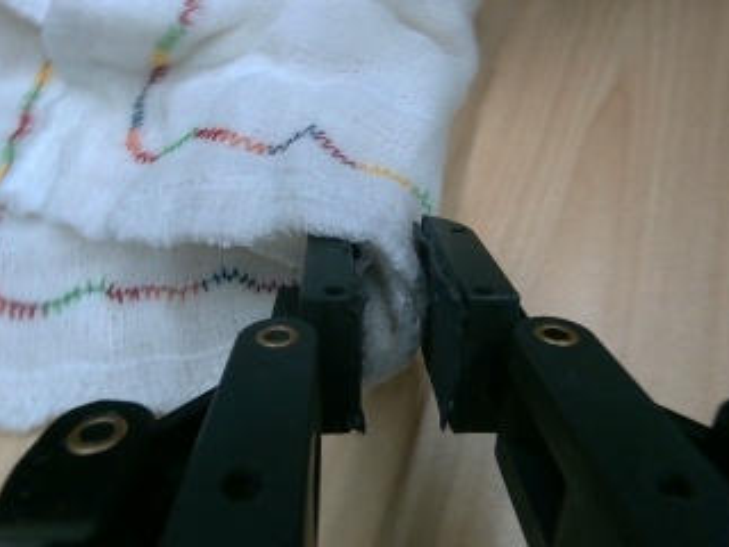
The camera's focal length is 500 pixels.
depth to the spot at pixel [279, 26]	11.1 cm
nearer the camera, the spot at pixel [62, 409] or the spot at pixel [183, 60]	The spot at pixel [62, 409]
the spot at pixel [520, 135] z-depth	14.5 cm
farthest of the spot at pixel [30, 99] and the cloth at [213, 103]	The spot at pixel [30, 99]
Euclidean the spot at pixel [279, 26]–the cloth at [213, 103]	2.4 cm
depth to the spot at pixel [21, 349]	10.2 cm
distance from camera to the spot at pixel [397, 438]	10.8 cm
